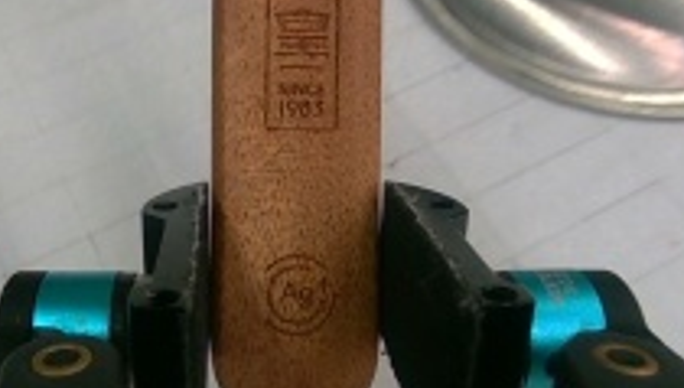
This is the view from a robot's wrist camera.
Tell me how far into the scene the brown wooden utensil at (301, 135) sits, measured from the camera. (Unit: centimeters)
9.1 cm
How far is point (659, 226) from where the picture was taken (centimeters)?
19.9 cm
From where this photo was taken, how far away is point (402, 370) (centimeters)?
9.4 cm
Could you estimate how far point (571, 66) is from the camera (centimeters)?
22.0 cm
